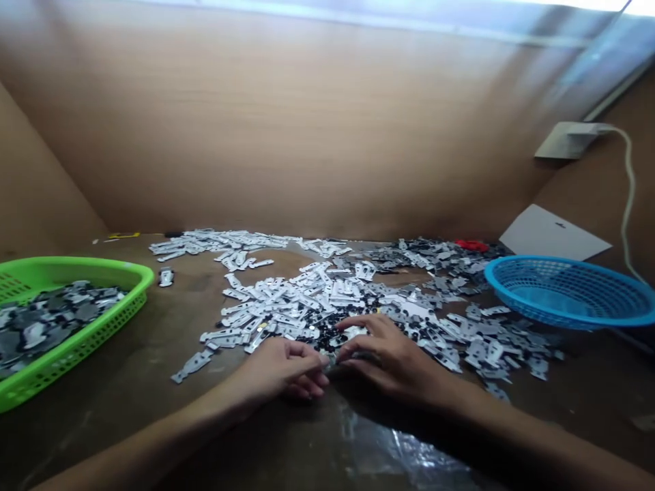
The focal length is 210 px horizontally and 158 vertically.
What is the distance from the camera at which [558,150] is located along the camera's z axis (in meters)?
0.492

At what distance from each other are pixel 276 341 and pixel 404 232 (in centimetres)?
56.5

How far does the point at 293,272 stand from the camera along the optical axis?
0.505 metres

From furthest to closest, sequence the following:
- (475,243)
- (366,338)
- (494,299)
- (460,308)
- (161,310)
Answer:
(475,243) → (494,299) → (460,308) → (161,310) → (366,338)

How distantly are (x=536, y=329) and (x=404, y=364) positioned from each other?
0.345 meters

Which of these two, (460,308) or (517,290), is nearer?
(460,308)

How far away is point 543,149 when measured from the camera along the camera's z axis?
1.631 ft

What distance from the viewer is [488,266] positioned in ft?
1.593

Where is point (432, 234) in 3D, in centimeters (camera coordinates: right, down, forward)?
(33.7, -4.8, 69.8)

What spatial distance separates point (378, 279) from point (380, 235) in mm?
239

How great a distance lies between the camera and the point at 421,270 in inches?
21.92

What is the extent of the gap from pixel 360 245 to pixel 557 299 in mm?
454

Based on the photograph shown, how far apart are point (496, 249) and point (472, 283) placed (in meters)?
0.258

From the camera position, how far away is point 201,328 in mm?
349

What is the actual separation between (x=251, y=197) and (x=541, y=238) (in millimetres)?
801

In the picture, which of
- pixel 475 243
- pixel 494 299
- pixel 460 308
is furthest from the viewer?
pixel 475 243

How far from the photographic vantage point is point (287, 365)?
232mm

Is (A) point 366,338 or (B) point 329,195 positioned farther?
(B) point 329,195

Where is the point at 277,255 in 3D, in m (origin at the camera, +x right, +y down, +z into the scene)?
(-0.135, 0.035, 0.567)

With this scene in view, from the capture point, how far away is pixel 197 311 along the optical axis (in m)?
0.380

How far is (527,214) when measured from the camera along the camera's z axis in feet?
2.025

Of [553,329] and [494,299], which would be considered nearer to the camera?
[553,329]

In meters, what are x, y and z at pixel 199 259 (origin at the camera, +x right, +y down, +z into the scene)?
(-0.320, 0.047, 0.525)
